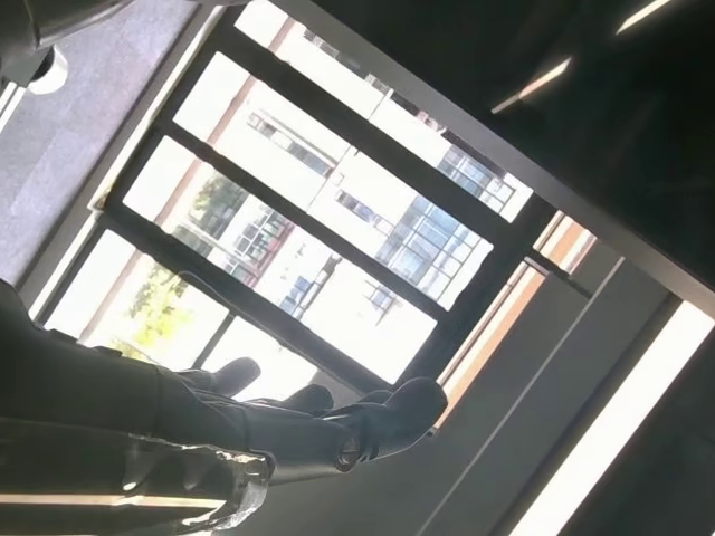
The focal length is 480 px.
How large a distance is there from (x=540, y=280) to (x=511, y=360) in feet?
1.455

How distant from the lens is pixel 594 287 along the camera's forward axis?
2596 mm

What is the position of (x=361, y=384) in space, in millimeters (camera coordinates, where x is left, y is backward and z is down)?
(-15, -2569, 622)

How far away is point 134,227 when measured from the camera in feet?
8.156

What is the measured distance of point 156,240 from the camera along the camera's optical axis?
250.2 cm

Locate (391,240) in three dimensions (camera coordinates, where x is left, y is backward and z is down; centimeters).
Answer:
(-17.4, -259.0, -14.5)

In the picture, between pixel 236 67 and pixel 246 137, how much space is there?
36.7 centimetres

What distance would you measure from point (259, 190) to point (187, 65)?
76.0 cm

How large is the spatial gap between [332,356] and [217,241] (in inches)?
34.56

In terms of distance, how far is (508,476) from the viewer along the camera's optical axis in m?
2.573

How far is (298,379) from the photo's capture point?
103.50 inches

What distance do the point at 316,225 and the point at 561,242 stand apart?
1.280 metres

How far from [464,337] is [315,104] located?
144.6 centimetres

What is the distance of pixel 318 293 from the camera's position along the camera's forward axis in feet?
8.510

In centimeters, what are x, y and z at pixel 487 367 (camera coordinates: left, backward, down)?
(-67.3, -258.1, 52.4)

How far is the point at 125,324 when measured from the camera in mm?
2601

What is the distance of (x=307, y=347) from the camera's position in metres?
2.544

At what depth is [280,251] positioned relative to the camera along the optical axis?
257.2cm
